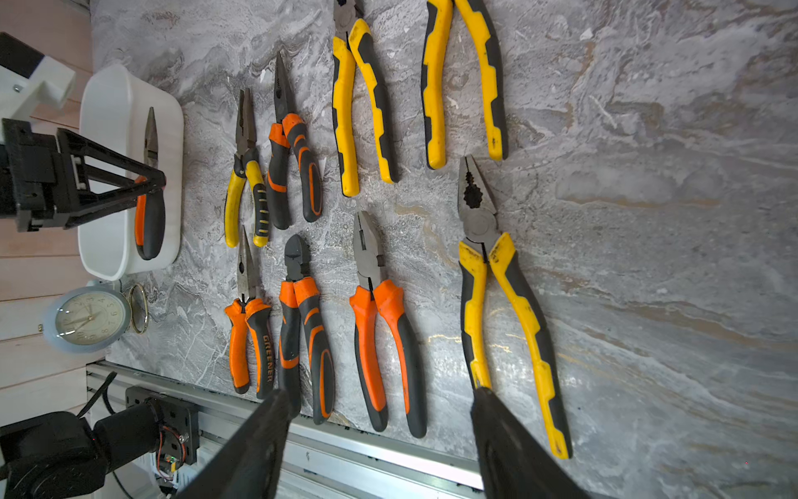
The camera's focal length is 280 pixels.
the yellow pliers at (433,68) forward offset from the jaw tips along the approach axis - 0.16 m
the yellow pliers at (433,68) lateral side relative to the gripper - Right
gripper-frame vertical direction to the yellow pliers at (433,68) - Up
